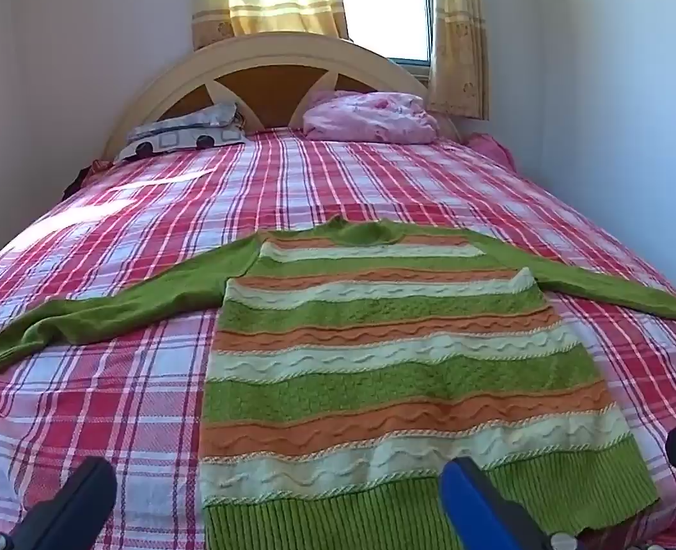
Compute the depth of the spot at (338,96) in camera coordinates. Around 5.8 feet.
What distance separates the spot at (435,61) from the camera? Around 5.9 feet.
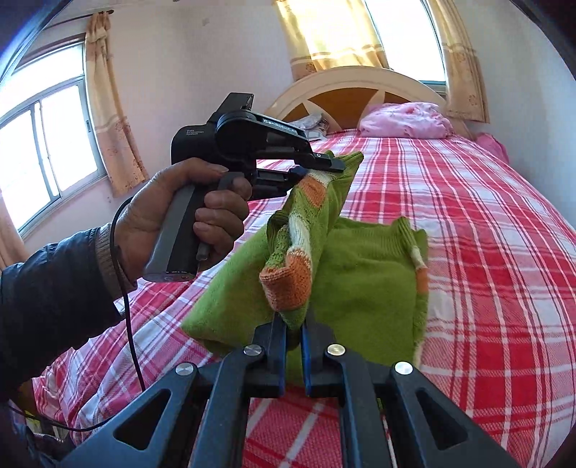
Compute the depth of the spot at (410,199) in camera coordinates. Around 1.3 feet.
What distance separates the spot at (135,168) from the camera? Around 4.1 feet.
